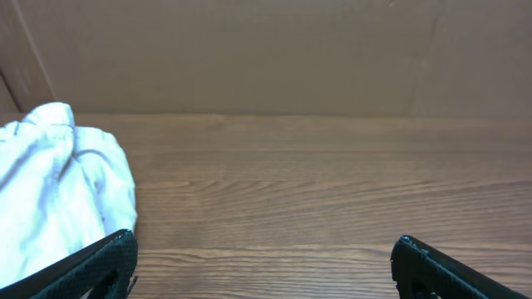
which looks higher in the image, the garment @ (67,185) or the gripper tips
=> the garment @ (67,185)
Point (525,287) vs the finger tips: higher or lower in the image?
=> lower
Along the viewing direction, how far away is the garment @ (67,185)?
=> 28.1 centimeters
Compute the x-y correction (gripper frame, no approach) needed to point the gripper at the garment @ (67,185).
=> left: 20.9 centimeters; down: 8.5 centimeters
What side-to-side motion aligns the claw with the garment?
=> left: 20.9 centimeters
